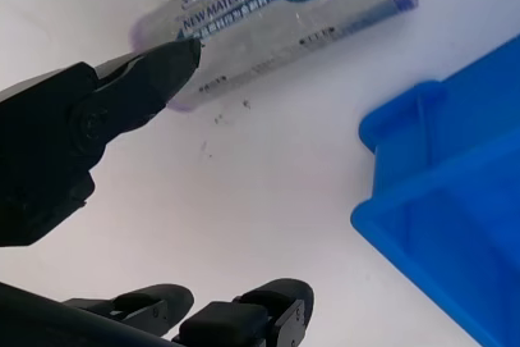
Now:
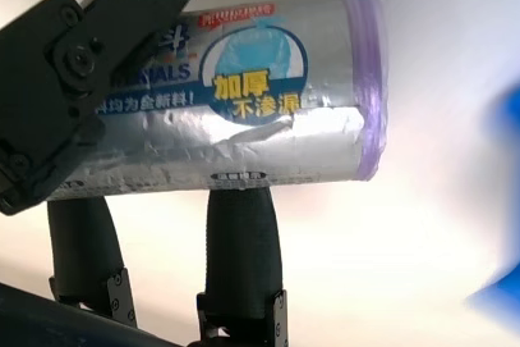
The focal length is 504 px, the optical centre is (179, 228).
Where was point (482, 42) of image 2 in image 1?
[326, 98]
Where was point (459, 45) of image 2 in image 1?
[313, 99]
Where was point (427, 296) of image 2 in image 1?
out of view
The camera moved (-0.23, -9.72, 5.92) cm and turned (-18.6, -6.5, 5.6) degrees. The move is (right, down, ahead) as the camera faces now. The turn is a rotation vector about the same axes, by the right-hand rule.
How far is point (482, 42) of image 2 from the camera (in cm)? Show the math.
Same point in image 1: (326, 98)
Lens distortion: small
With the camera's turn undone = (326, 98) rotated by (18.6, 6.5, -5.6) degrees = (396, -132)
Disparity in y = -132 - 42 = -174 px
Pixels from centre = -132 - 228 = -360 px
Depth = (focal length * move down - pixels from centre * move ahead) / disparity = (504 * (-9.72) - (-360) * 5.92) / (-174) = (-4898.88 - (-2131.2)) / (-174) = -2767.68 / (-174) = 15.9 cm
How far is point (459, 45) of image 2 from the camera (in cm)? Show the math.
Same point in image 1: (313, 99)
Lens distortion: small
With the camera's turn undone = (313, 99) rotated by (18.6, 6.5, -5.6) degrees = (379, -128)
Disparity in y = -128 - 45 = -173 px
Pixels from centre = -128 - 228 = -356 px
Depth = (focal length * move down - pixels from centre * move ahead) / disparity = (504 * (-9.72) - (-356) * 5.92) / (-173) = (-4898.88 - (-2107.52)) / (-173) = -2791.36 / (-173) = 16.1 cm
